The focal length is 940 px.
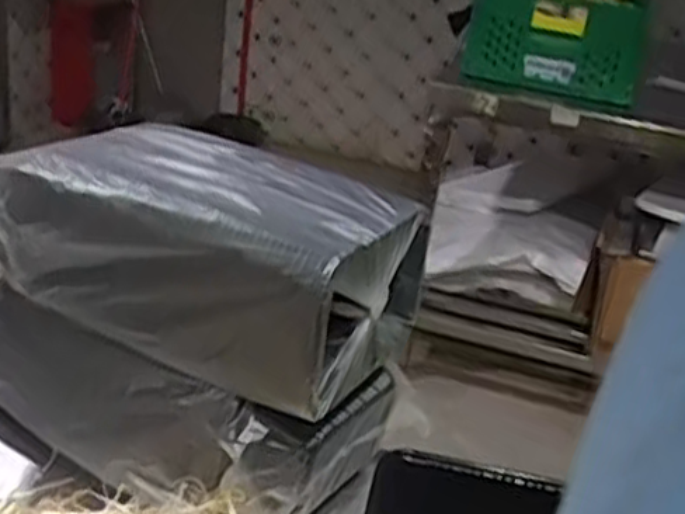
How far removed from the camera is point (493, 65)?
248.8cm

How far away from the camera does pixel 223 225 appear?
2.108ft

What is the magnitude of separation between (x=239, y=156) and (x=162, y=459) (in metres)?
0.249

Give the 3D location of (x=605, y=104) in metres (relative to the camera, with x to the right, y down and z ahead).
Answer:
(0.734, -0.425, 2.623)

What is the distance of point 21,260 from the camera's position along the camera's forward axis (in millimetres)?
717

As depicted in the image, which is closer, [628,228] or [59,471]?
[59,471]

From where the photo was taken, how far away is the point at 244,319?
2.120ft

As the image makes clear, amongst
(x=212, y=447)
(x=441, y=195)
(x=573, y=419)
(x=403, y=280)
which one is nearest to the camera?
(x=212, y=447)

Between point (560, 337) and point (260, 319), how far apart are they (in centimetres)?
206.2

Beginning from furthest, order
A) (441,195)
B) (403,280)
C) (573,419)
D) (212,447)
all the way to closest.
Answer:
1. (441,195)
2. (573,419)
3. (403,280)
4. (212,447)

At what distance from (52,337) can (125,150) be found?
161 millimetres

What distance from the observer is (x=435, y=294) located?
2.736 m

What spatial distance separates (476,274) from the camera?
272.3cm

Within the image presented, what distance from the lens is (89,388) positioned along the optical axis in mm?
741

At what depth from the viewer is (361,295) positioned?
68.2cm

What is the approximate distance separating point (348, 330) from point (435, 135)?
6.567 ft

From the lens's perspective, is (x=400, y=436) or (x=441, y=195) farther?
(x=441, y=195)

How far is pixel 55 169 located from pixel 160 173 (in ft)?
0.250

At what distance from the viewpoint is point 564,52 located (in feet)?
8.315

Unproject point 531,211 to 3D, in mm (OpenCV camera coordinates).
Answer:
(566, -137, 2821)

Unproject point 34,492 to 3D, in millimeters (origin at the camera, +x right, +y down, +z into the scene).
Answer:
(-242, 185, 739)

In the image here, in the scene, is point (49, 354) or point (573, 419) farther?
point (573, 419)

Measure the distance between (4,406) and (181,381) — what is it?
0.657 feet
